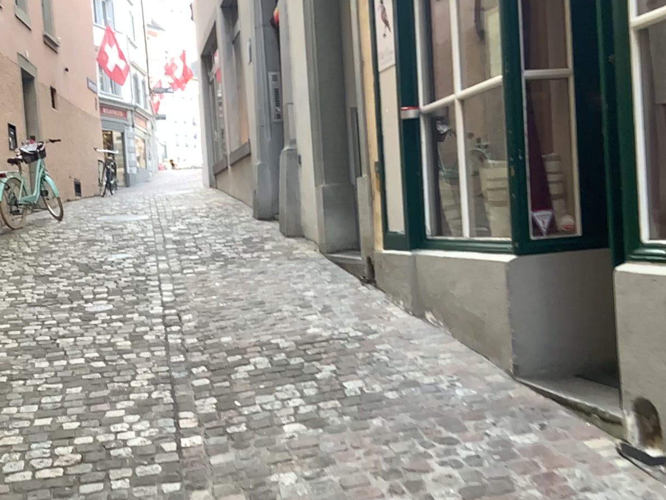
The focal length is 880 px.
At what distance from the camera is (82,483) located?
3.13 meters

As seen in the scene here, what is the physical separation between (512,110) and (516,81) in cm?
13

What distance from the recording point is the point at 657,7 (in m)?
2.98

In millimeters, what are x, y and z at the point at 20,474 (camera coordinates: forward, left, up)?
(3216, 1161, -835)

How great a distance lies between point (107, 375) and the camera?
4415 mm

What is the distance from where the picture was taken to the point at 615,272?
309 cm

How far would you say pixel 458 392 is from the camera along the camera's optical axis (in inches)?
150

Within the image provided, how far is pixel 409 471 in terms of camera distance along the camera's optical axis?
3.07 metres

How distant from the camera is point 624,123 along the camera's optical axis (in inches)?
123

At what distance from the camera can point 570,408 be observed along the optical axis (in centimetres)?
360

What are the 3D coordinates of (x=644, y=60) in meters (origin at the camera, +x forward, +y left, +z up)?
(3.01, -1.04, 0.63)

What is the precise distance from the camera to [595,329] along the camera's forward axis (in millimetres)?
4098

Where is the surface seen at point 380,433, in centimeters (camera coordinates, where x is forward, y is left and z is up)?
(342, -18, -71)

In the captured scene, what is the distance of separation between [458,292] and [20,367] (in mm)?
2347
